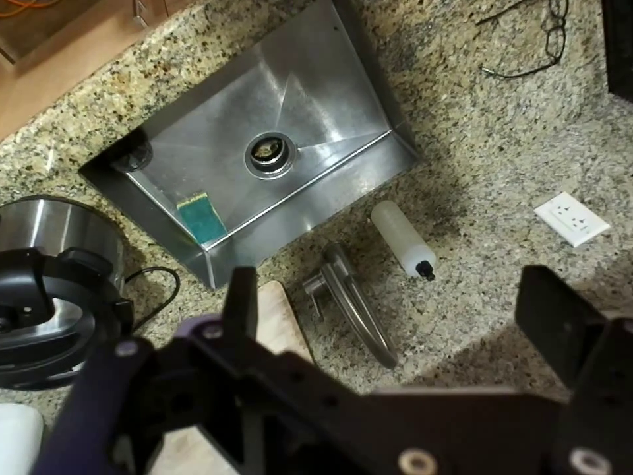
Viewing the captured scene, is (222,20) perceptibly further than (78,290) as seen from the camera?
Yes

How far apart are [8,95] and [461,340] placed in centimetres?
105.6

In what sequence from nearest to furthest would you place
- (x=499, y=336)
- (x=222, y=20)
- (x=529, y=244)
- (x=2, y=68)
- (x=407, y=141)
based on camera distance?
(x=222, y=20) < (x=499, y=336) < (x=529, y=244) < (x=407, y=141) < (x=2, y=68)

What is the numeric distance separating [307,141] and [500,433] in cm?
98.4

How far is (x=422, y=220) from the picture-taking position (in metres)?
1.034

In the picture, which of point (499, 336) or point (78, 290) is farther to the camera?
point (499, 336)

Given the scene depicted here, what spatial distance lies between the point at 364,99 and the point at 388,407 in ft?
3.179

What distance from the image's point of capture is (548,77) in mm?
944

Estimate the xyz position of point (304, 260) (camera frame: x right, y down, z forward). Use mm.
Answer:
(-27, 48, 1029)

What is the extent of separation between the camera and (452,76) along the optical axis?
87.4 centimetres

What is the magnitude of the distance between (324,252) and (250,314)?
905 millimetres

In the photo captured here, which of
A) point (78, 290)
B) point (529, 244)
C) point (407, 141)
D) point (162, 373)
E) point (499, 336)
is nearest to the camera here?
point (162, 373)

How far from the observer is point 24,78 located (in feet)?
3.455

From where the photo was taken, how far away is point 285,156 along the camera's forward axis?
3.427ft

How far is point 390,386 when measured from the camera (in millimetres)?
833

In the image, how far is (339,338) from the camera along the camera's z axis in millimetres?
934

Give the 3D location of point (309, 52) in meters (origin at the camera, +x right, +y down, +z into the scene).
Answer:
(-0.014, -0.349, 0.913)

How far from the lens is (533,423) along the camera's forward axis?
9.0cm

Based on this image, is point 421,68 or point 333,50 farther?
point 333,50

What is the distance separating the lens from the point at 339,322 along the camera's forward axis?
95.5 cm

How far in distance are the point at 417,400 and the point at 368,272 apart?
3.000 ft

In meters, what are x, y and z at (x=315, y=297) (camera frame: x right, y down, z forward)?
(-0.003, 0.125, 1.003)

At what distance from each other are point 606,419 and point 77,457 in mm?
87
